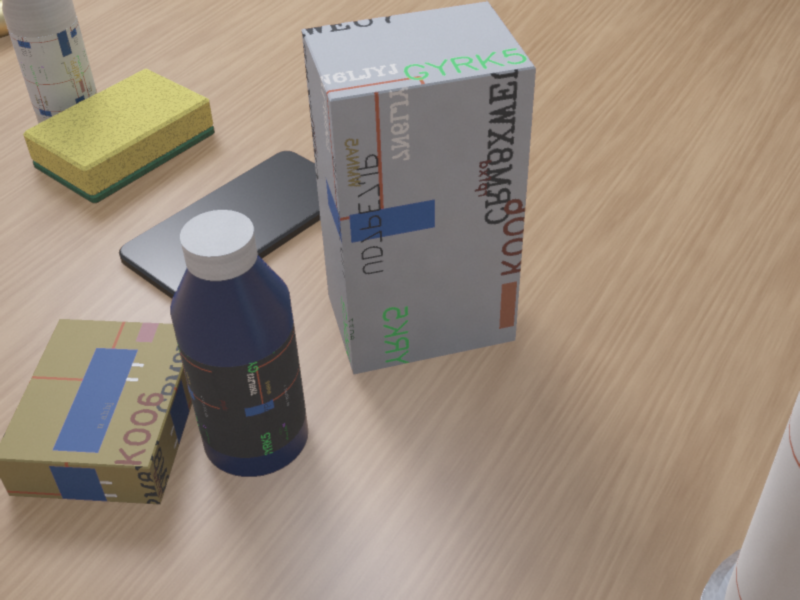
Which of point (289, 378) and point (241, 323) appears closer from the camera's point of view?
point (241, 323)

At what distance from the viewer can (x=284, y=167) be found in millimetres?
649

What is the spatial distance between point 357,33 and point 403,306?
5.30 inches

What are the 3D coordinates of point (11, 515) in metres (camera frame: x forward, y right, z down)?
(0.465, -0.181, 0.100)

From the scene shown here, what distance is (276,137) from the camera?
690 mm

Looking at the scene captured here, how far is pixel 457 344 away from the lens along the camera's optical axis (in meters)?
0.529

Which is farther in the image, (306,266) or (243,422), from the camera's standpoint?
(306,266)

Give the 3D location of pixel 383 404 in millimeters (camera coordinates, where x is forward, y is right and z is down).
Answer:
(509, -8, 53)

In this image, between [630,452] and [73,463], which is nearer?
[73,463]

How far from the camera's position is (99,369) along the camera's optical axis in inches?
19.41

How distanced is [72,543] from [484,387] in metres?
0.213

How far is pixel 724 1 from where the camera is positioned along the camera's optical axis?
2.688ft

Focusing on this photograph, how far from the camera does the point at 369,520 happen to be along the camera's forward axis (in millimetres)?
458

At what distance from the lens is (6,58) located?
780 millimetres

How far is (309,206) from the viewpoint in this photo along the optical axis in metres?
0.618

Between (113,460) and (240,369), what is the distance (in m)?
0.079

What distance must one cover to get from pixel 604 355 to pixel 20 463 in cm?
29.5
